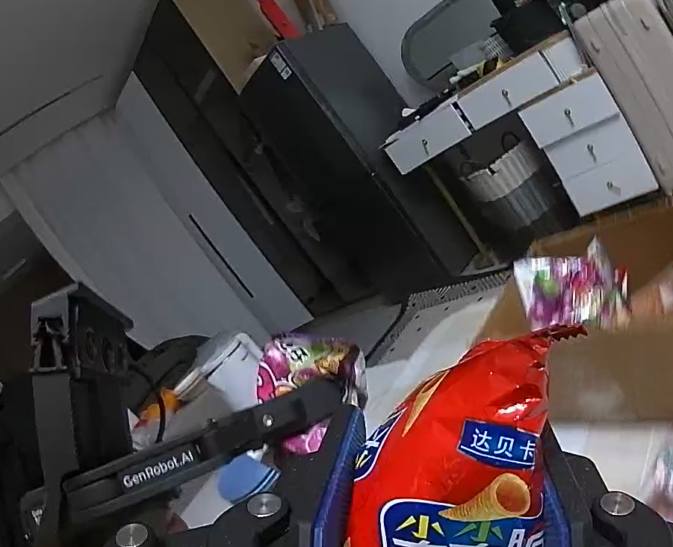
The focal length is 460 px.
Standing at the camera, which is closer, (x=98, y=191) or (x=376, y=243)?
(x=376, y=243)

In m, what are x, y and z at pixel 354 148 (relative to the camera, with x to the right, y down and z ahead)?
(0.074, -0.627, 2.254)

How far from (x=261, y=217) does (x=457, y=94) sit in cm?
176.5

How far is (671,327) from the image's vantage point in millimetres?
239

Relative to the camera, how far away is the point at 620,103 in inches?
53.65

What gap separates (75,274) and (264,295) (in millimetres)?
1635

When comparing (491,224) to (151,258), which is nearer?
(491,224)

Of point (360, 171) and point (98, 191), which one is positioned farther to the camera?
point (98, 191)

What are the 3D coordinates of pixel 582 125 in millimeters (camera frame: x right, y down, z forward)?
(914, -595, 1520)

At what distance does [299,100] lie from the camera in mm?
2276

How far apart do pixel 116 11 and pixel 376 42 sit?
5.828 feet

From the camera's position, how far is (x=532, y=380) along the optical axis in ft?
0.31

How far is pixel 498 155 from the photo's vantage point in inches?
76.76

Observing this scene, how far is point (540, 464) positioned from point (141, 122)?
396.1 centimetres

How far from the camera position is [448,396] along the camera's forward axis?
0.316ft

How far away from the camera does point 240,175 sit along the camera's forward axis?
10.068 feet

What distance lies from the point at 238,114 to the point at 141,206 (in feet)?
4.89

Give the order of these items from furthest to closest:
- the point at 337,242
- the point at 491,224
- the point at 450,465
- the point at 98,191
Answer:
the point at 98,191 → the point at 337,242 → the point at 491,224 → the point at 450,465

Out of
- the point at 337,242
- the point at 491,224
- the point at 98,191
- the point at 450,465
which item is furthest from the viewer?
the point at 98,191

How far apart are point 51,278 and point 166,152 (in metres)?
1.40

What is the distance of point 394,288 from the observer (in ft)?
8.96

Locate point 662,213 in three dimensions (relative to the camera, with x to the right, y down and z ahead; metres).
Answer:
(0.297, -0.062, 0.346)

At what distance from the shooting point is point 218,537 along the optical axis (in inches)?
2.73
